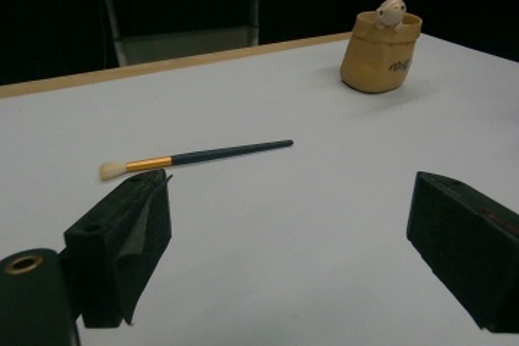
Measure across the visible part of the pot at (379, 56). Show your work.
True size ≈ 7.6 cm
Edges: (350, 36), (412, 56)
Size in the image = sqrt((412 - 350)^2 + (56 - 36)^2) = 65 px
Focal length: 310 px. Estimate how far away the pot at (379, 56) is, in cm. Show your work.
Depth = focal length * true size / size in the image = 310 * 7.6 / 65 = 36.2 cm
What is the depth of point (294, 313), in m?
0.165
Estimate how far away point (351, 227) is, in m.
0.216
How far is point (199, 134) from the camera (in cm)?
30.2
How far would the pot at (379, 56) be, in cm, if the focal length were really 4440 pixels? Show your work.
Depth = focal length * true size / size in the image = 4440 * 7.6 / 65 = 519.1 cm
